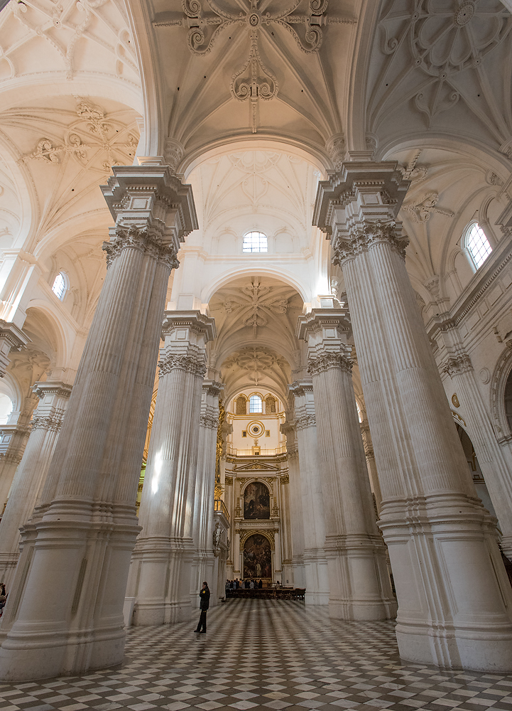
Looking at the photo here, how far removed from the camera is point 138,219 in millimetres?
8664

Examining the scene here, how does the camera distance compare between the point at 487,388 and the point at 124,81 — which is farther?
the point at 487,388

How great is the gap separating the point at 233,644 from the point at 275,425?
1227 inches

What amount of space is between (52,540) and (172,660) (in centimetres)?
242

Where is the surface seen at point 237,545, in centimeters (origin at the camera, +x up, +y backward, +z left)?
(-1588, -3256, 154)

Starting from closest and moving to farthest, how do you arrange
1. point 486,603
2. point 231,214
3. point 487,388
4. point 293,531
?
point 486,603 < point 487,388 < point 231,214 < point 293,531

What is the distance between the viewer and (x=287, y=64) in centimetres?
1076

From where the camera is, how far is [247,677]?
4559mm

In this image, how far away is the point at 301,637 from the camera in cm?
755

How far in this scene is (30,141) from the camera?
1499 centimetres

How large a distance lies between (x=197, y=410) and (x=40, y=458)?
9040 millimetres

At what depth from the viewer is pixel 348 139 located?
10.0 metres

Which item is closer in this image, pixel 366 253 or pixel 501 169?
pixel 366 253

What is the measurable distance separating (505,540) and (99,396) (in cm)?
1346

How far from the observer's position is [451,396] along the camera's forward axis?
16.6 meters

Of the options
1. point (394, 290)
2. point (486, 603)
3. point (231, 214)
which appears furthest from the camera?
point (231, 214)

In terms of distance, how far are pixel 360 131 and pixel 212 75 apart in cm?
454

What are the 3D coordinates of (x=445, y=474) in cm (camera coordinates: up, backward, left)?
(-179, -586, -285)

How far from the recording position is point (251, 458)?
35.8 meters

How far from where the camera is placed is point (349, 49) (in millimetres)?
10117

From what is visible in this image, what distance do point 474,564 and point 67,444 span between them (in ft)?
20.3

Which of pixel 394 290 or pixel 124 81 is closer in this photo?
pixel 394 290

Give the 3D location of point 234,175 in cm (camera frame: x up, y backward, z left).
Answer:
(810, -1753, 96)
